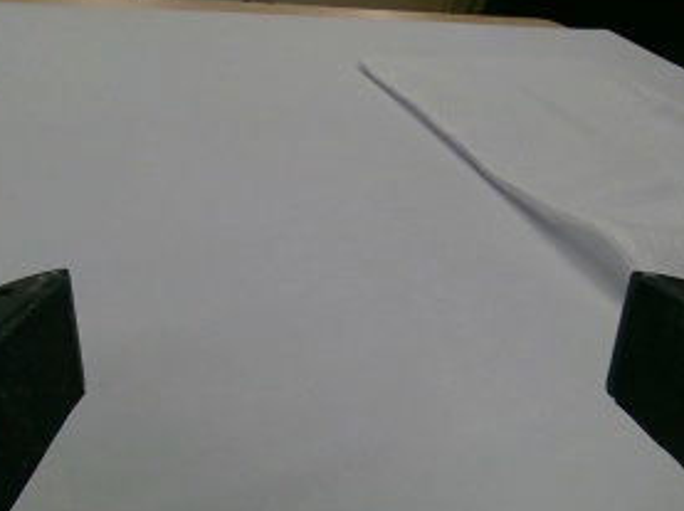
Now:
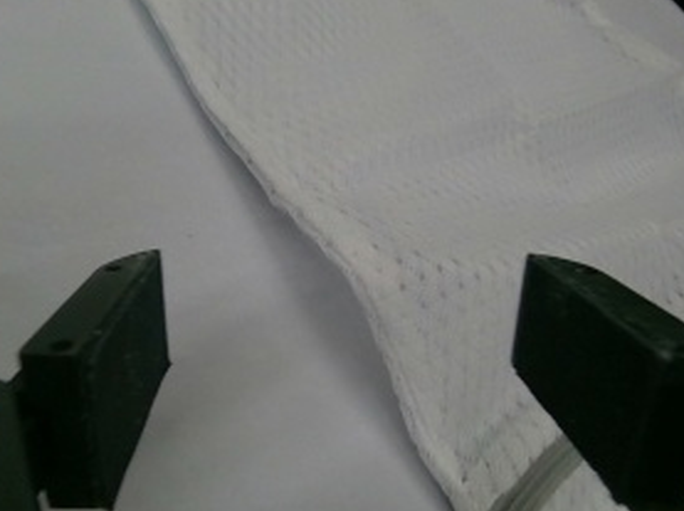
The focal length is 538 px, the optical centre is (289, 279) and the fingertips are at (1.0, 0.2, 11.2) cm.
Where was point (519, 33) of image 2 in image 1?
[664, 142]
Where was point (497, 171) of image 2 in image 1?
[672, 214]
